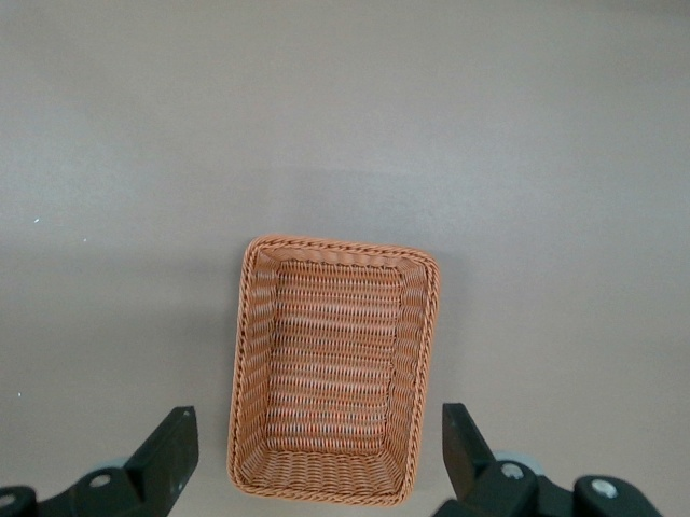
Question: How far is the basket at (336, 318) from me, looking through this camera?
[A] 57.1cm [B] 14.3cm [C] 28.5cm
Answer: A

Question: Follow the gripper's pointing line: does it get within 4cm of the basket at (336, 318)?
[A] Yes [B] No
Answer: B

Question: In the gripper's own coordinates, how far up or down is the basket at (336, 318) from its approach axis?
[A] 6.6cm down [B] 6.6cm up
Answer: A

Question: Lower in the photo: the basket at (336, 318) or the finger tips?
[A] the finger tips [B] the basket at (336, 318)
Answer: A

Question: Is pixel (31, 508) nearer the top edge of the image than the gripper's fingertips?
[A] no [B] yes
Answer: A

